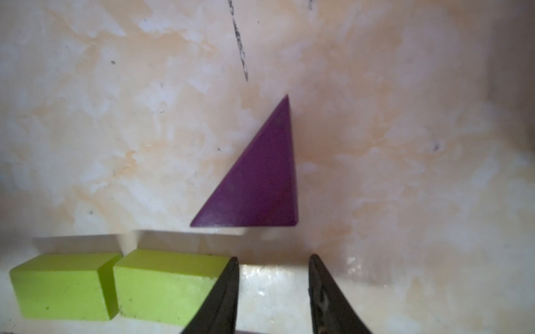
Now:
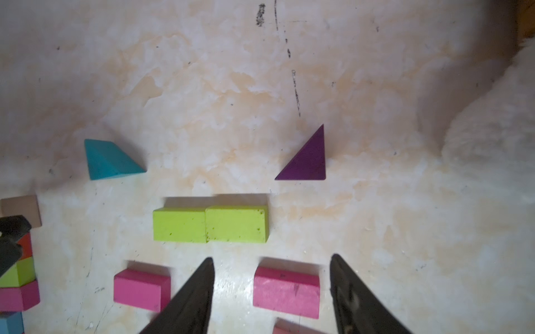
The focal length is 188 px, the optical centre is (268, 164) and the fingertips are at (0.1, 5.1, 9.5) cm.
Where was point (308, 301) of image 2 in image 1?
out of view
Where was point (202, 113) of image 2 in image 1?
[61, 83]
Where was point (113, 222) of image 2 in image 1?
out of view
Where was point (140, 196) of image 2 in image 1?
out of view
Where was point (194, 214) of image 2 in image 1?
[79, 275]
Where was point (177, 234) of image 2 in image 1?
[59, 308]
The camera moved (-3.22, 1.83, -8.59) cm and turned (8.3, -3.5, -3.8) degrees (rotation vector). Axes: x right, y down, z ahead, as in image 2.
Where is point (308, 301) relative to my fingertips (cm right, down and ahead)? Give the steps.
Same point in image 1: out of view, so can't triangulate
Depth by eye ≈ 16.3 cm
Right of the camera ≈ 3.5 cm
Down from the camera ≈ 11.1 cm
From the fingertips = (right, down, depth) - fingertips = (3.5, 11.1, 16.3) - (0.1, 5.1, 9.5) = (3.4, 6.0, 6.8) cm
If I closed now, would that point be between the fingertips? no
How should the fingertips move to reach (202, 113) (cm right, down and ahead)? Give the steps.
Same point in image 1: (61, 83)
Lens distortion: small
Corrected for the turn = (61, 83) rotated by (-8.3, 3.5, 3.8) degrees = (99, 106)
Parallax in x = 99 - 202 = -103 px
Pixels from centre = 99 - 268 = -169 px
Depth = (focal length * move right - pixels from centre * move ahead) / parallax = (188 * (-3.22) - (-169) * (-8.59)) / (-103) = (-605.36 - 1451.71) / (-103) = -2057.07 / (-103) = 20.0 cm
Right of the camera ≈ -7.1 cm
Down from the camera ≈ -5.1 cm
From the fingertips = (right, down, depth) - fingertips = (-7.1, -5.1, 20.0) - (0.1, 5.1, 9.5) = (-7.2, -10.2, 10.5) cm
If I closed now, would that point be between the fingertips? no
